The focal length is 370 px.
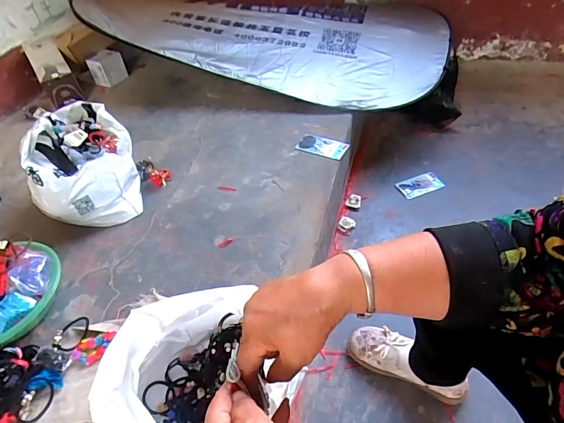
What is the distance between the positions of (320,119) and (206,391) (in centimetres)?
83.9

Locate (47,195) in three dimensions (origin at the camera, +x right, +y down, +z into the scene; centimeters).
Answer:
(-51.9, -3.5, 82.1)

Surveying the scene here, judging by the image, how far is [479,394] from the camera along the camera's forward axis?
2.401 ft

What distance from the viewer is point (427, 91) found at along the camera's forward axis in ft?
3.899

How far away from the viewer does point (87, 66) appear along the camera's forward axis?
147.9cm

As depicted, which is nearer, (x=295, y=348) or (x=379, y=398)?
(x=295, y=348)

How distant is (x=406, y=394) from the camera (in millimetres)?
753

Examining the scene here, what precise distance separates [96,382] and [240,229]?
43.4cm

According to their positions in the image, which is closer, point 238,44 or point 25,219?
point 25,219

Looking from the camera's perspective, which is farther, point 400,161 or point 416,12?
point 416,12

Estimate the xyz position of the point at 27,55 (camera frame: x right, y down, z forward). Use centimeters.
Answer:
(-97.0, -59.5, 141.2)

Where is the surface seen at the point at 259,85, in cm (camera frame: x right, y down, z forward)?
(-7.5, -41.9, 123.3)

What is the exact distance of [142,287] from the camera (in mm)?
765

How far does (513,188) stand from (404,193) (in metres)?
0.325

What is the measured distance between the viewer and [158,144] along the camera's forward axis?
3.733ft

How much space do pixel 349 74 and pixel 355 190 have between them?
0.403 meters

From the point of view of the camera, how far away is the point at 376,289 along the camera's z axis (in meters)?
0.315

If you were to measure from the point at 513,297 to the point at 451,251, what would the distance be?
6.5 cm

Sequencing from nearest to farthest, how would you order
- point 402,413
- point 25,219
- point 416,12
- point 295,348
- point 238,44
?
point 295,348 → point 402,413 → point 25,219 → point 238,44 → point 416,12

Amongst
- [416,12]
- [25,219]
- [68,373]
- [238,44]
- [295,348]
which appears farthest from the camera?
[416,12]

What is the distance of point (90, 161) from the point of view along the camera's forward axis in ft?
2.853

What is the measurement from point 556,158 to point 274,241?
40.18 inches

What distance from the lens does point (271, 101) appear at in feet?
4.142
